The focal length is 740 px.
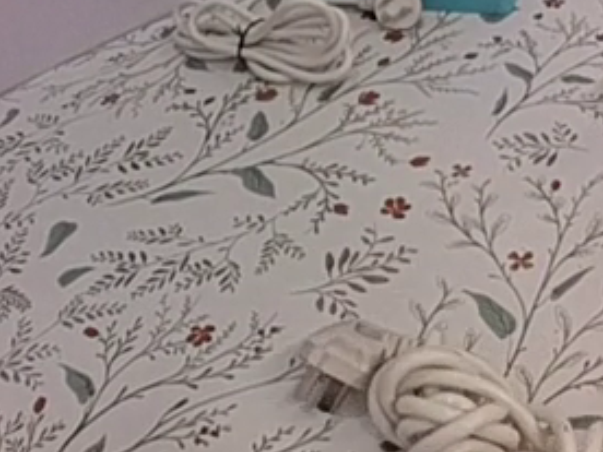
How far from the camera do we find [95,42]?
0.615 meters

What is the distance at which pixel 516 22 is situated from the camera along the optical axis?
0.514 m

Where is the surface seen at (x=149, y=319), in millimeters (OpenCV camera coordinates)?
(-81, 51, 394)

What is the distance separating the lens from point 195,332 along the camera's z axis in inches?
15.06

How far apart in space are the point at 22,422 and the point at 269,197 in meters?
0.191

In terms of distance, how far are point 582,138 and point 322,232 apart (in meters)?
0.164

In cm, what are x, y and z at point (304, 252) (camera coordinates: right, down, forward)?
(0.2, 1.4, 40.6)

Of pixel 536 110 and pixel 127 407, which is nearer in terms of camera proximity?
pixel 127 407

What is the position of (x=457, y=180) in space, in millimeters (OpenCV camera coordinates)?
(89, -25, 419)

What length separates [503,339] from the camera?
34.2 centimetres

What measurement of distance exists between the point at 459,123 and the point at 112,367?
0.251 meters

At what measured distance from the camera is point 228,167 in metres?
0.470

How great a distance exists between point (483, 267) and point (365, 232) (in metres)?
0.070

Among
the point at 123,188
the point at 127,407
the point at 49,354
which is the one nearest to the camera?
the point at 127,407

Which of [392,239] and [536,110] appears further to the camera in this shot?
[536,110]

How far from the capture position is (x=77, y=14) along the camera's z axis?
59.0 cm

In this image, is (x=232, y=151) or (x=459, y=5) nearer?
(x=232, y=151)

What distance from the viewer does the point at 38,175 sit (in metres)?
0.503

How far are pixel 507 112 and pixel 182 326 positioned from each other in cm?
23.6

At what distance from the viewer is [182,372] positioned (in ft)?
1.204

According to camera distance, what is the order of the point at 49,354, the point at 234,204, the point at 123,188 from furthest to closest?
the point at 123,188
the point at 234,204
the point at 49,354

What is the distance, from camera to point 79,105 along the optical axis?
1.821 ft

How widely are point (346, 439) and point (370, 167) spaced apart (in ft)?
0.586
